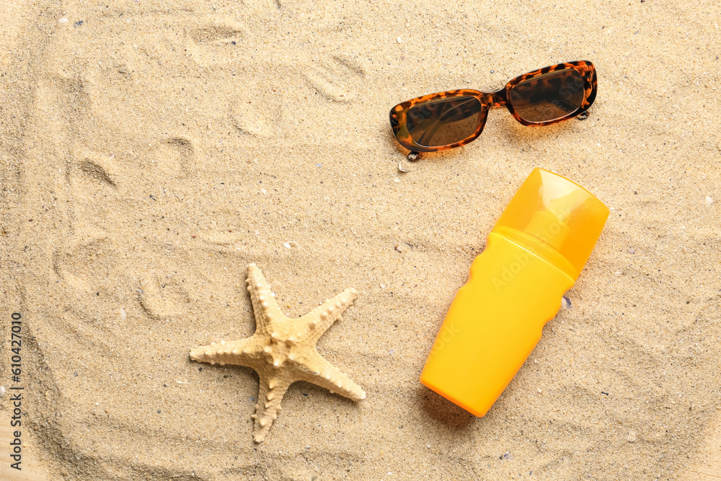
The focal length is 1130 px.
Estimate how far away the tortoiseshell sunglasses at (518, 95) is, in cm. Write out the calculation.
Endpoints: (393, 132), (597, 84)
True span: about 14.5 cm
Span in pixels = sqrt((597 - 393)^2 + (132 - 84)^2) = 210 px
Distance = focal length * true span / span in pixels = 1130 * 14.5 / 210 = 78.0 cm
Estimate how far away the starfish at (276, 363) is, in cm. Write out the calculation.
Endpoints: (254, 263), (254, 441)
True span: about 11.9 cm
Span in pixels = 441 - 263 = 178 px
Distance = focal length * true span / span in pixels = 1130 * 11.9 / 178 = 75.5 cm
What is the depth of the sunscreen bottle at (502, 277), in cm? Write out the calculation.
Endpoints: (574, 182), (446, 399)
True span: about 16.6 cm
Span in pixels = sqrt((574 - 446)^2 + (399 - 182)^2) = 252 px
Distance = focal length * true span / span in pixels = 1130 * 16.6 / 252 = 74.4 cm
